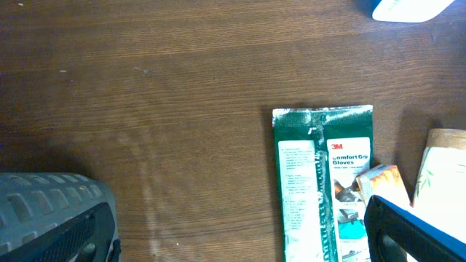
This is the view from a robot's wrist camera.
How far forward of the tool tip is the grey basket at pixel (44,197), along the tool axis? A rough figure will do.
10 cm
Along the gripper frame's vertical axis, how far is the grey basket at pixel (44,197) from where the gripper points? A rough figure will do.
8 cm down
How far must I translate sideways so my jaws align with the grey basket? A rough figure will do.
18 cm to the left
